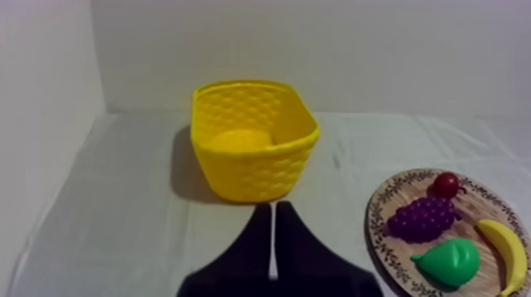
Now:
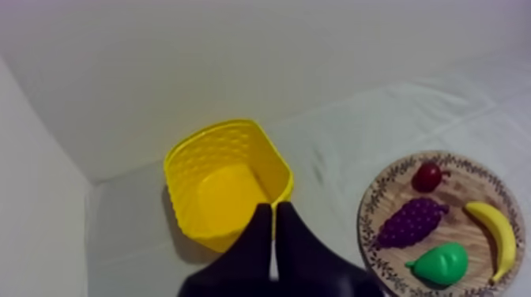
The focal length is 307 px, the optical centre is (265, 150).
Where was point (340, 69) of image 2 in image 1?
[379, 82]
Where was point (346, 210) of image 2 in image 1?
[358, 195]
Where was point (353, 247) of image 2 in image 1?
[358, 230]
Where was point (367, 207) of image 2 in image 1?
[380, 197]
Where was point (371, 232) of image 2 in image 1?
[380, 219]
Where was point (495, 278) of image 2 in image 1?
[503, 293]
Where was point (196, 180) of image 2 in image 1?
[214, 130]
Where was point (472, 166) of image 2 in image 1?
[487, 193]
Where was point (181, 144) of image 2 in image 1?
[215, 86]
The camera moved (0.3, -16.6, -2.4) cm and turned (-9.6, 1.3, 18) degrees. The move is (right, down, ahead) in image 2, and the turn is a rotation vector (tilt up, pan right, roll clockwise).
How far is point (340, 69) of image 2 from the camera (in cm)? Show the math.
In image 1: (379, 82)
Lens distortion: too large to triangulate
Depth ≈ 68.6 cm
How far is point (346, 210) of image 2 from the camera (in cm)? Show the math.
In image 1: (358, 195)
Lens distortion: small
Corrected for the turn = (358, 195) rotated by (9.6, -1.3, -18) degrees = (352, 114)
Shift in y = 114 - 210 = -96 px
Pixels from centre = 114 - 150 = -36 px
Depth = (focal length × move down - pixels from centre × move ahead) / shift = (307 × (-16.6) - (-36) × (-2.4)) / (-96) = (-5096.2 - 86.4) / (-96) = -5182.6 / (-96) = 54.0 cm
